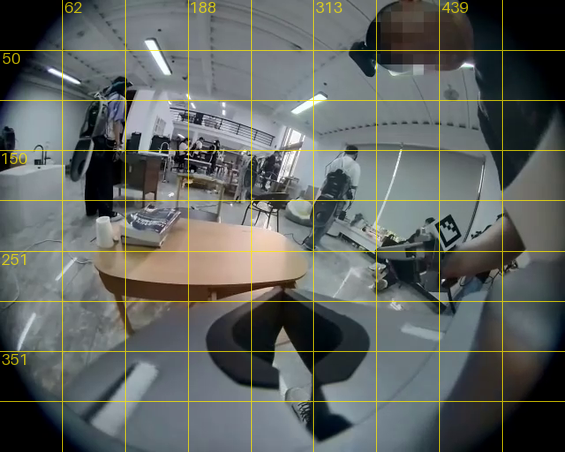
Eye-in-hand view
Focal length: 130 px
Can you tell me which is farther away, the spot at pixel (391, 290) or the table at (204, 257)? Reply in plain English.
Between the spot at pixel (391, 290) and the table at (204, 257), the greater distance from the camera belongs to the spot at pixel (391, 290).
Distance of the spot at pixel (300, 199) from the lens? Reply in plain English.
The spot at pixel (300, 199) is at a depth of 3.64 m.
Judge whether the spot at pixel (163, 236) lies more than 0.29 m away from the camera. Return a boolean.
True
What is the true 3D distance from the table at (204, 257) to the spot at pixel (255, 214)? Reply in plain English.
Measured in 3D, the distance from the table at (204, 257) to the spot at pixel (255, 214) is 2.37 m.
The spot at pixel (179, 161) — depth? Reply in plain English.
The spot at pixel (179, 161) has a depth from the camera of 3.50 m.
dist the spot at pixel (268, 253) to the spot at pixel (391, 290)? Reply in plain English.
The estimated distance from the spot at pixel (391, 290) to the spot at pixel (268, 253) is 1.97 m.
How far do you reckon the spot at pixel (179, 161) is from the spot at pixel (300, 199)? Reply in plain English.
A straight line from the spot at pixel (179, 161) to the spot at pixel (300, 199) would be 4.08 m long.
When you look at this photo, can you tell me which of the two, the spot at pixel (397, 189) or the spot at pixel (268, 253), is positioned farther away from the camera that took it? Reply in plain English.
Comparing the spot at pixel (397, 189) with the spot at pixel (268, 253), the object at greater depth is the spot at pixel (397, 189).
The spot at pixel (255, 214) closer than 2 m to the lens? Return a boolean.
False
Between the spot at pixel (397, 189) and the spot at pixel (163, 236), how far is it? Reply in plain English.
The actual distance between the spot at pixel (163, 236) and the spot at pixel (397, 189) is close to 3.55 m.
